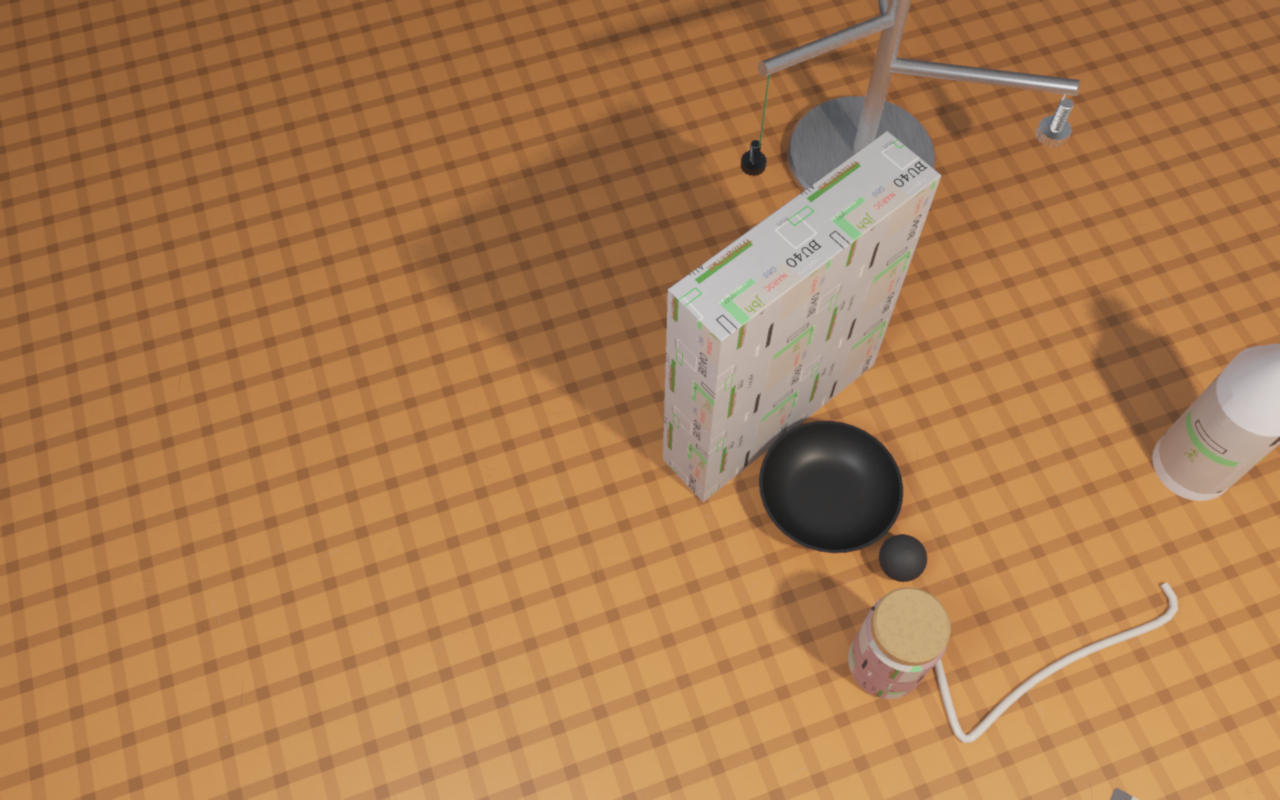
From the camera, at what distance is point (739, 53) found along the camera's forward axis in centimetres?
125.1

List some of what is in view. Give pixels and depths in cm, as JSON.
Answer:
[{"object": "bolt", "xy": [753, 160], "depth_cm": 106.1}]

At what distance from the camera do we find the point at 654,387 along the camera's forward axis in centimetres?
106.3

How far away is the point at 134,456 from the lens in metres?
1.03

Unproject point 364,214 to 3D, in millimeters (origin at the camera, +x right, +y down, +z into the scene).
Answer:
(-275, -185, 1155)

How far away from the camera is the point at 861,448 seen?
101.4 cm

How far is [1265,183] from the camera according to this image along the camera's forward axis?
116.7cm

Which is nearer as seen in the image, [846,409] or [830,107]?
[846,409]

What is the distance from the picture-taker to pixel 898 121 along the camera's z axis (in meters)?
1.19

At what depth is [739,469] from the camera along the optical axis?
1.01 m

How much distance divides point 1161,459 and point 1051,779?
298 mm

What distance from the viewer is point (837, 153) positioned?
3.837 feet

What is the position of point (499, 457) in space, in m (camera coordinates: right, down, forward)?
(-0.125, 0.051, 1.031)

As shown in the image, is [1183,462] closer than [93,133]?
Yes

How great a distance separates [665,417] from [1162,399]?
1.534 ft

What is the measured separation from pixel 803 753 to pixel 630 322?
0.42 metres

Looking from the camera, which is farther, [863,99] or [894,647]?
[863,99]

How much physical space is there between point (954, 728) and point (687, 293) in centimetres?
41.9
